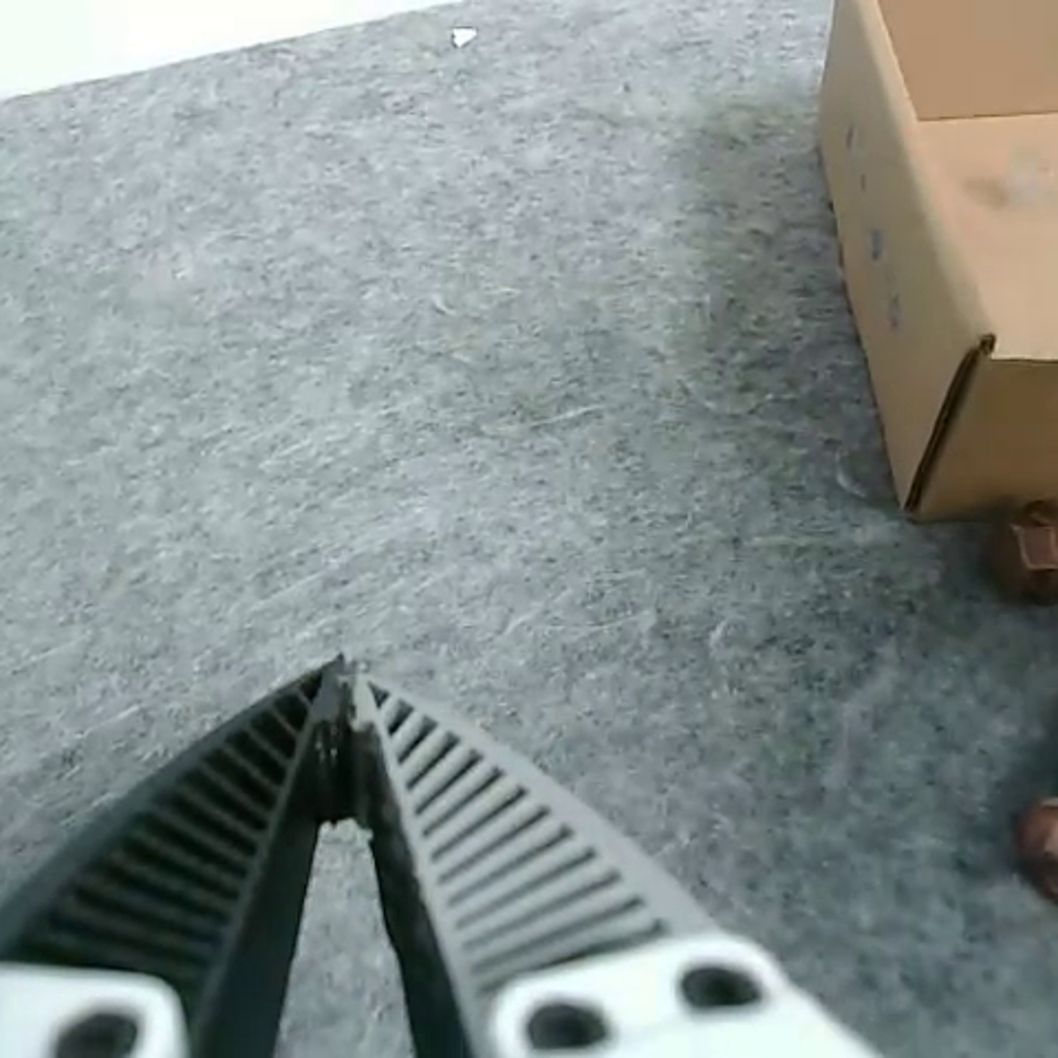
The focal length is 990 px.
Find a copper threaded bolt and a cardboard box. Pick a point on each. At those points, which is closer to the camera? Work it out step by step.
Copper threaded bolt: pixel (1043, 552), depth ≈ 19.1 cm
Cardboard box: pixel (966, 109), depth ≈ 29.3 cm
Comparison: 19.1 < 29.3
Closer to the camera: copper threaded bolt
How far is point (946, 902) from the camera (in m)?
0.167
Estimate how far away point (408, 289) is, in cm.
28.8
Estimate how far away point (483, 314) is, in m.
0.277
